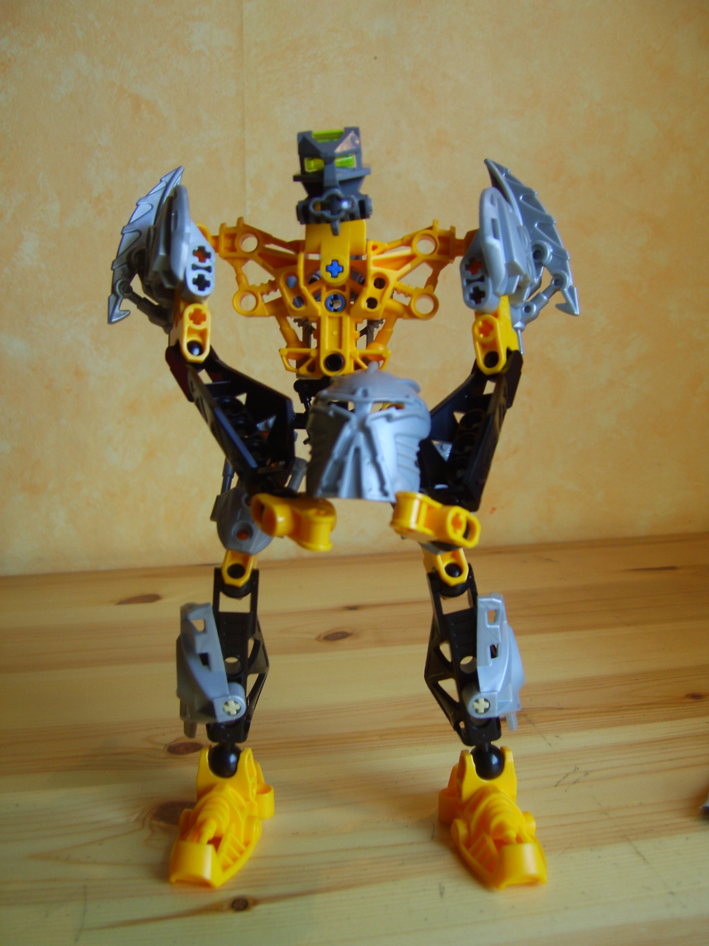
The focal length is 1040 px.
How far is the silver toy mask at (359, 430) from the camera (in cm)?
26.4
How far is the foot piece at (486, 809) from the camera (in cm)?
29.1
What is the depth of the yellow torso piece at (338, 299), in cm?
29.2
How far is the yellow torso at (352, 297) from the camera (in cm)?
29.2
